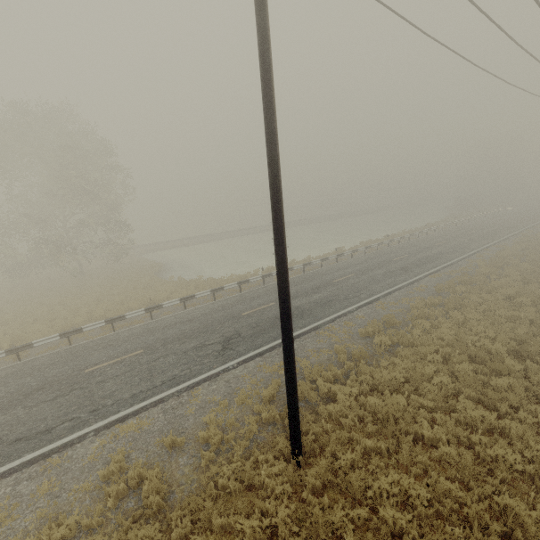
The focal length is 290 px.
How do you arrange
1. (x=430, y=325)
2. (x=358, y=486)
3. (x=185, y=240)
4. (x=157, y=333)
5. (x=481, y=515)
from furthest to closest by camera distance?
(x=185, y=240)
(x=157, y=333)
(x=430, y=325)
(x=358, y=486)
(x=481, y=515)

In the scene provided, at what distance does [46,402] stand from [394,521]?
11.0 meters

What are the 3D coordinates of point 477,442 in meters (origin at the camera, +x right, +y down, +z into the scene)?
(5.17, 4.30, 7.09)

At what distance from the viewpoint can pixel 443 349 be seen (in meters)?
10.8

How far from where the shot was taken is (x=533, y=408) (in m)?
7.79

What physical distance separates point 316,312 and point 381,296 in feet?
14.6

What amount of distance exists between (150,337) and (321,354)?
8.38m

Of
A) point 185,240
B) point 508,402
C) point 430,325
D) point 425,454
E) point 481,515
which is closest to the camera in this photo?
point 481,515

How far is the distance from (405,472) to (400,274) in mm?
15227

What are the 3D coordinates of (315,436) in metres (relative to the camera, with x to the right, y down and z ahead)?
(1.27, 4.61, 7.91)

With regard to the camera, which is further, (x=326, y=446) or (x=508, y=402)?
(x=508, y=402)

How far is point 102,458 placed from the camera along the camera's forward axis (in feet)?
25.4

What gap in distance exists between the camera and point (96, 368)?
11719 millimetres

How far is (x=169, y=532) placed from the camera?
6000 millimetres

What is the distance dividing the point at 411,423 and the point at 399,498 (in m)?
2.03

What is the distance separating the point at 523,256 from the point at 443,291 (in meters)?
10.9

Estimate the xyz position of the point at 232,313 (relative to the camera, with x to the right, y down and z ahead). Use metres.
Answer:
(-2.13, 2.44, 16.05)

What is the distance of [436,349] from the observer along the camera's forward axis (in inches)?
418

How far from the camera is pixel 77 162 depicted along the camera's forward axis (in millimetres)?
26537

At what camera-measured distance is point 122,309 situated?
1806cm

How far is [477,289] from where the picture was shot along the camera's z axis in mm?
16165

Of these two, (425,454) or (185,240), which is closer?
(425,454)

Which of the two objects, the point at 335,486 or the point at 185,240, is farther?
the point at 185,240
